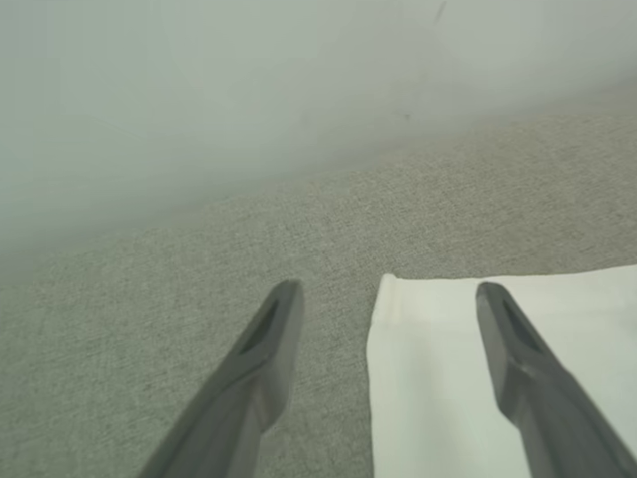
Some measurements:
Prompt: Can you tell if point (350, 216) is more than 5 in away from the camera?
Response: yes

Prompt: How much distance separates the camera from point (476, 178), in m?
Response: 0.217 m

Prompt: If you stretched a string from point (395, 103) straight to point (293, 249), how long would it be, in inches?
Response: 8.2 in

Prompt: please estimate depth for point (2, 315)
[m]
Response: 0.193 m

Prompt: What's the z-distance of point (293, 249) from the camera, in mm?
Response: 204 mm

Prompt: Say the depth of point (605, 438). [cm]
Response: 6.1 cm

